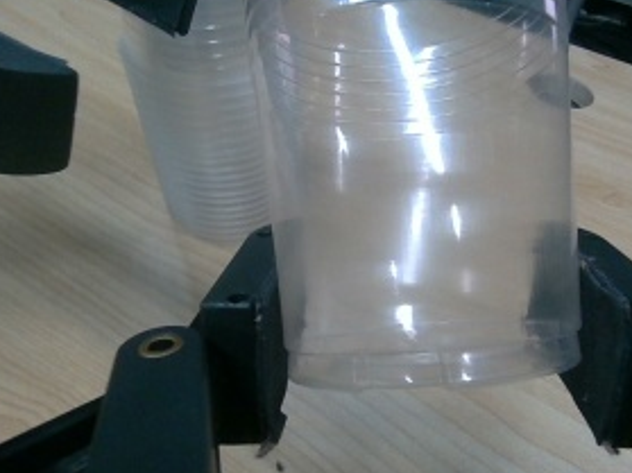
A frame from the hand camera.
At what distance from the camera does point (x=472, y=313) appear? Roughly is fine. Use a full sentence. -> The scene depth at point (x=472, y=313) is 7 cm.
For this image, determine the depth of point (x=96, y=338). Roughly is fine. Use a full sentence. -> In this image, the depth of point (x=96, y=338) is roughly 22 cm.
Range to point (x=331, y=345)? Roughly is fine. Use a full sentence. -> The picture puts point (x=331, y=345) at a depth of 7 cm.
